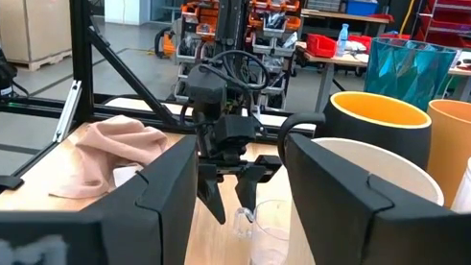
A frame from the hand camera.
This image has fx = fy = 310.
the teal tumbler L-R distance from jaws ... Right: 207 millimetres.
distance from fingertips to the handle at 243,225 ... 395 millimetres.
